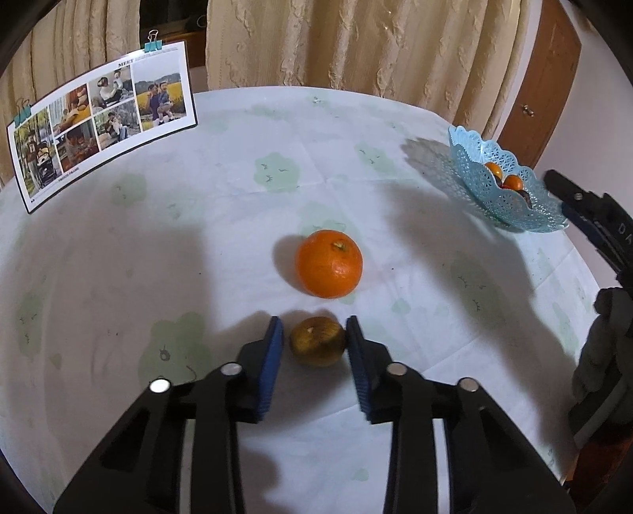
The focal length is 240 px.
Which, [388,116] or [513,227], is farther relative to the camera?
[388,116]

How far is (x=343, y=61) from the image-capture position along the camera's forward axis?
1.544ft

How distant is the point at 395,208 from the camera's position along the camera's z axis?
0.208 metres

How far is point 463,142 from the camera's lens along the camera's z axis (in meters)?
0.288

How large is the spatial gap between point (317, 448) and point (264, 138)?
0.978 ft

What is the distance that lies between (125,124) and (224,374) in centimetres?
33.4

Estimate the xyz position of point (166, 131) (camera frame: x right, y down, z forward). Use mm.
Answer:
(-202, -178, 253)

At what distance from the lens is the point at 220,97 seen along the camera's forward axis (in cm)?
32.2

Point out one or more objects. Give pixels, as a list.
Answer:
- basket (510,186)

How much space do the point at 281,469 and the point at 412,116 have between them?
589 mm

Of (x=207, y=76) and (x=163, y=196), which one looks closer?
(x=163, y=196)

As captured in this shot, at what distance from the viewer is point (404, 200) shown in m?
0.217

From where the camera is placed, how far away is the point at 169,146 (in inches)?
9.33

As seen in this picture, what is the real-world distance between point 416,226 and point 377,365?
148 millimetres

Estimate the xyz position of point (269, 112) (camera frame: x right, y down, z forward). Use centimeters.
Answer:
(-6.9, -23.1, 32.1)

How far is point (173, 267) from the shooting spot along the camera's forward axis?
0.460 ft

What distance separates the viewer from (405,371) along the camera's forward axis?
75 millimetres

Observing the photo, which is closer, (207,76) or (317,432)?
(317,432)
